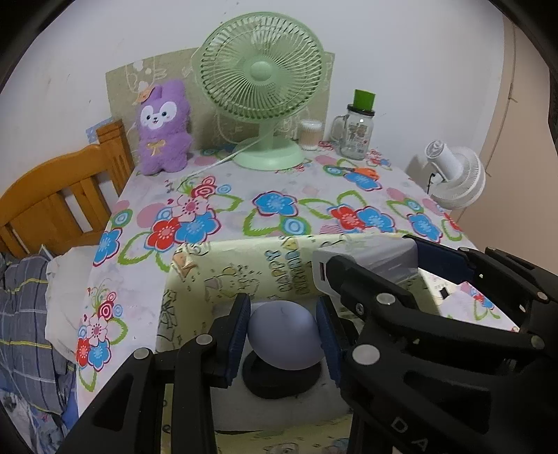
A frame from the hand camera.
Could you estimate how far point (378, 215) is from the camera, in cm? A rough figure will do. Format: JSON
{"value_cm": 35}
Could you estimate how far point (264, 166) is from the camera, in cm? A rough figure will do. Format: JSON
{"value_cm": 43}
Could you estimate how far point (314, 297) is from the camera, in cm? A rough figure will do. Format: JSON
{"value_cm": 22}
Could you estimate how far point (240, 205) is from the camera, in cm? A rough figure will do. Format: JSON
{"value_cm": 34}
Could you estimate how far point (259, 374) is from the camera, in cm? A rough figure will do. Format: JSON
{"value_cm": 16}
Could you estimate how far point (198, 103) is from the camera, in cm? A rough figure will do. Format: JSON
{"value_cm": 42}
